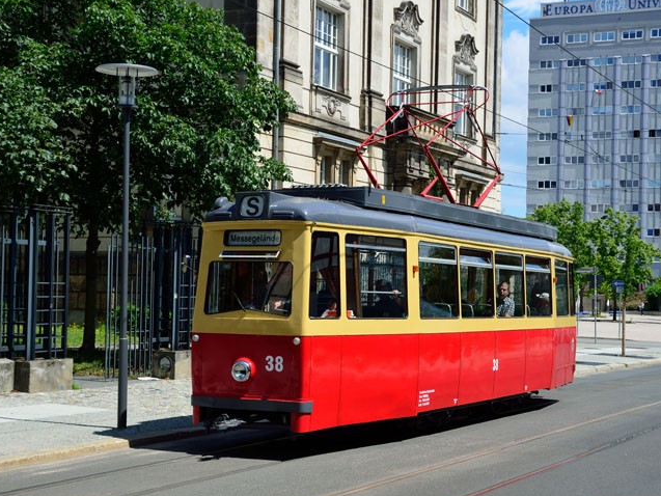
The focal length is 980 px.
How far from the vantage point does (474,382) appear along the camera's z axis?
14.2 meters

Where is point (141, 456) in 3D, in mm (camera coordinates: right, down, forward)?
(-2180, 2401, 11336)

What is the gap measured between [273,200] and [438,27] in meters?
26.8

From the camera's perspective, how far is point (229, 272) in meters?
11.7

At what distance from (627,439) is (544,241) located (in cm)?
506

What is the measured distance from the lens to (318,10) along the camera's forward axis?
101 ft

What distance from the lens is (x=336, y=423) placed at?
37.3 ft

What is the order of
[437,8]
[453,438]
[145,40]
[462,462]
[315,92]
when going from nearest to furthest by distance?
[462,462], [453,438], [145,40], [315,92], [437,8]

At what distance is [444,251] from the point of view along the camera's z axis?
13383 millimetres

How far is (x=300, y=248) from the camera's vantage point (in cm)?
1122

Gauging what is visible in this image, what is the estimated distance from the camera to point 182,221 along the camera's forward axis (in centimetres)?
1933

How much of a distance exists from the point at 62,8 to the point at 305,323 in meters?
14.2

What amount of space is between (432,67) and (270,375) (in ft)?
88.8

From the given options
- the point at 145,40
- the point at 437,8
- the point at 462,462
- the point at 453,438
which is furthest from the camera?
the point at 437,8

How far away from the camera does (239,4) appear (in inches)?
1089

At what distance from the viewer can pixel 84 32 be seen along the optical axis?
20561 millimetres

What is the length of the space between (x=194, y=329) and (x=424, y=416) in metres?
3.54

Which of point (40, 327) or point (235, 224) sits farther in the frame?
point (40, 327)

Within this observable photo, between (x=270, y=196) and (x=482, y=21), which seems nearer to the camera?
(x=270, y=196)

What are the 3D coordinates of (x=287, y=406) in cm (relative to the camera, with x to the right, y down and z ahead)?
(-48, 177, 1096)

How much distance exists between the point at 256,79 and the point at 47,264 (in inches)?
306

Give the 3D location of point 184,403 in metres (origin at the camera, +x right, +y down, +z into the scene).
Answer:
(-2.34, 2.48, 15.67)

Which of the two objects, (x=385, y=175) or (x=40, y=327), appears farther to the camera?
(x=385, y=175)
